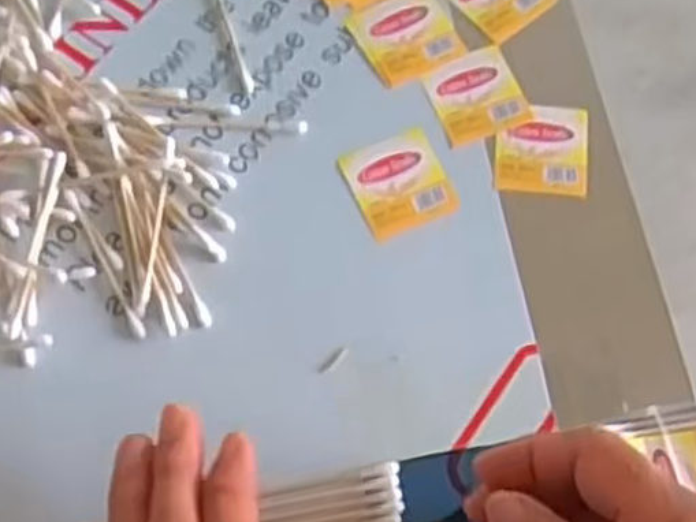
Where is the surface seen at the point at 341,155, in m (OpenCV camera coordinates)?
(-0.003, -0.045, 0.445)

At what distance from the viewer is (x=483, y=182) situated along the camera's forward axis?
0.440m

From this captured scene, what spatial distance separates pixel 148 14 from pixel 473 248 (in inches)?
7.23

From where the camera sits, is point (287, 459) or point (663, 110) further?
point (663, 110)

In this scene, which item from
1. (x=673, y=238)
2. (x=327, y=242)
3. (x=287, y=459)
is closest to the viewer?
(x=287, y=459)

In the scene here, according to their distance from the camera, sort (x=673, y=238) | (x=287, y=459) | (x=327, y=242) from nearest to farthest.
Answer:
(x=287, y=459), (x=327, y=242), (x=673, y=238)

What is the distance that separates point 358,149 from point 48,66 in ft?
0.458

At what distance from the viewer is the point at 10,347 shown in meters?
0.405

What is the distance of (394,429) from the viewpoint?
395 millimetres

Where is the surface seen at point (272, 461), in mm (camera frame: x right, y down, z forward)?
(-28, 75, 386)

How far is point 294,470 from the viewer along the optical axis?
15.14 inches

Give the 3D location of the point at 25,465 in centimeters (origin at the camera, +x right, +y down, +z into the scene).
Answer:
(-12.3, 7.8, 39.6)

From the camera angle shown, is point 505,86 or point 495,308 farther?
point 505,86

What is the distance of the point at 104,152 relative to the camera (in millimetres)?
430

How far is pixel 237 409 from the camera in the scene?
1.300 ft

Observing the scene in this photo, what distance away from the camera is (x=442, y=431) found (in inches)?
15.63

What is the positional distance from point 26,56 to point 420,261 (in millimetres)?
192

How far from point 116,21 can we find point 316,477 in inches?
8.94

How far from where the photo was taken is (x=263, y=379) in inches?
15.86

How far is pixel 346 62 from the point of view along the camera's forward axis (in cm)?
46.5

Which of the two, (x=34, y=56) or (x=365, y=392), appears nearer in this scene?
(x=365, y=392)

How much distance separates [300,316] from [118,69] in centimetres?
14.2

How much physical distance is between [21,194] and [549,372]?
0.223m
